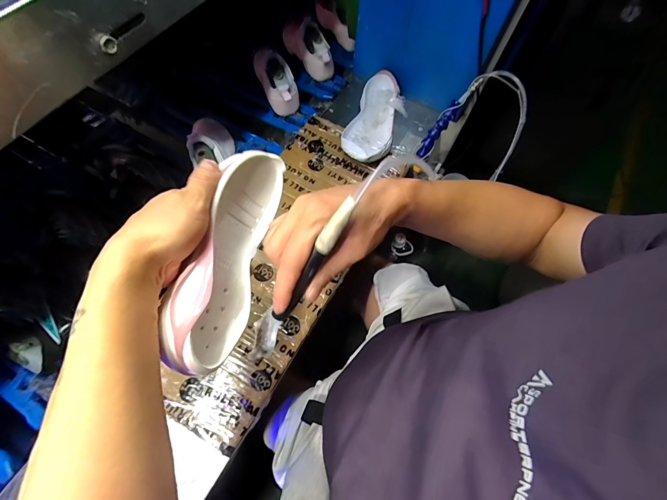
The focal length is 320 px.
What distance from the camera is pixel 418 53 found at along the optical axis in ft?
2.51

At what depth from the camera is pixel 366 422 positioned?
11.80 inches

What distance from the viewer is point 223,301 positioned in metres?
0.32

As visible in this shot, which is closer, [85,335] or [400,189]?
[85,335]

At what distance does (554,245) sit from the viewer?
34.4cm

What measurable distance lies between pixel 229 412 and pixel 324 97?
2.371 feet

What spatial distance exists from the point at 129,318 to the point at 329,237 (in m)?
0.15

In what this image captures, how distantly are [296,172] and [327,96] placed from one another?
287 millimetres

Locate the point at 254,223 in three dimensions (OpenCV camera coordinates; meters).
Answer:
(-0.092, -0.031, 0.376)

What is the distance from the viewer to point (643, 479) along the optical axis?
0.419 feet

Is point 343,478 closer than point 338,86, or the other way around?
point 343,478

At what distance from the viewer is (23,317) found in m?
0.50

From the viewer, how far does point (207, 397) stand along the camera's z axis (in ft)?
1.55

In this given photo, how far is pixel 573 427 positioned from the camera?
16.1 cm

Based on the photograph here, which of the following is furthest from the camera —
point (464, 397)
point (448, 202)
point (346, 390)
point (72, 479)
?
point (346, 390)

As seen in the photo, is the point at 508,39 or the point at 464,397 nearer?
the point at 464,397

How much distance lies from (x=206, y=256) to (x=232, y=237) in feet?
0.20

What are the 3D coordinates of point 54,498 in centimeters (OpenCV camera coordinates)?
(-15.0, 13.3, 17.2)

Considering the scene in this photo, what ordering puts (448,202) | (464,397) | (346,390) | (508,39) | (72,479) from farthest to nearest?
(508,39) → (346,390) → (448,202) → (464,397) → (72,479)

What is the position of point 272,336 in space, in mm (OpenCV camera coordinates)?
(-56, 80, 294)

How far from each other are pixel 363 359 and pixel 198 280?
0.25 m

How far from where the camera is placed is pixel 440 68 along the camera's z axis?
2.470 ft

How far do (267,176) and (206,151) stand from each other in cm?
29.9
